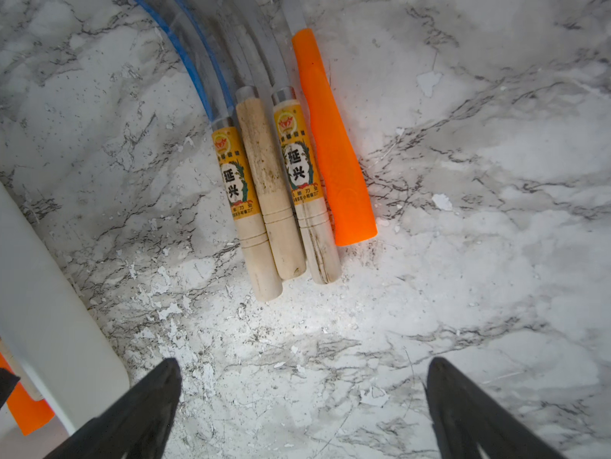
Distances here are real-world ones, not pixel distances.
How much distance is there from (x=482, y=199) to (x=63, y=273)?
15.39 inches

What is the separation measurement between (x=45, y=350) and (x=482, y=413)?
295 millimetres

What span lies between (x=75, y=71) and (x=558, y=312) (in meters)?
0.430

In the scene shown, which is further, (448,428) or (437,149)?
(437,149)

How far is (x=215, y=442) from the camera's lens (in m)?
0.274

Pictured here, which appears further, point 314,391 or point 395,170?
point 314,391

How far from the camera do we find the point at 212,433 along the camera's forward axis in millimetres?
272

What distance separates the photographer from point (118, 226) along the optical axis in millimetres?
237

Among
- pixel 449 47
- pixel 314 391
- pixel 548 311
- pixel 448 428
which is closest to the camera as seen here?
pixel 448 428

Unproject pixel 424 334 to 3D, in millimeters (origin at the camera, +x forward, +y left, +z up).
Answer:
(218, -98, -81)

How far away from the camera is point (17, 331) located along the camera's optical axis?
190 millimetres

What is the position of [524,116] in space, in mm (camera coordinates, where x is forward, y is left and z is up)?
(178, -147, 71)

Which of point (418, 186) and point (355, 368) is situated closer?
point (418, 186)

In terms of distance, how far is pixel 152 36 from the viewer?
0.653 ft

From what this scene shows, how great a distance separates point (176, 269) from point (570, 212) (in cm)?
31.5

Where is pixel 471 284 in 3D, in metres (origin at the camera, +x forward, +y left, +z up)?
(0.204, -0.128, -0.039)

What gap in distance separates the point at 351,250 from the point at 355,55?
0.441ft

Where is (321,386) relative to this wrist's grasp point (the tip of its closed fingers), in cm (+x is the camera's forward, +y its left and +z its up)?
(14.6, -1.7, -8.6)

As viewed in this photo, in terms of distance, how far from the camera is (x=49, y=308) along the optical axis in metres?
0.219

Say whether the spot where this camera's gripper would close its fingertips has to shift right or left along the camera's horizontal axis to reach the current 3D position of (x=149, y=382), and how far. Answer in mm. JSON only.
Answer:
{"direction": "left", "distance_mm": 46}

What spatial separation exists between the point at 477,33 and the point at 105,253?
34.9cm

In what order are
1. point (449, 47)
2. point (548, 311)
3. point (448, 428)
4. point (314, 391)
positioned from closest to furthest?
point (448, 428) → point (449, 47) → point (548, 311) → point (314, 391)

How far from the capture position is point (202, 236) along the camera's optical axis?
0.748 ft

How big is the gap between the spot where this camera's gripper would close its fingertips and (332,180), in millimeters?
125

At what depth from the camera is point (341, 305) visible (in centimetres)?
22.3

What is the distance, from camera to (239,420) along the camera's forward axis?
0.865ft

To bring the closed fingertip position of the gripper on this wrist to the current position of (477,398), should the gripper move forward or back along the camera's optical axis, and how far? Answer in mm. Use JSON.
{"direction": "back", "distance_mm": 19}
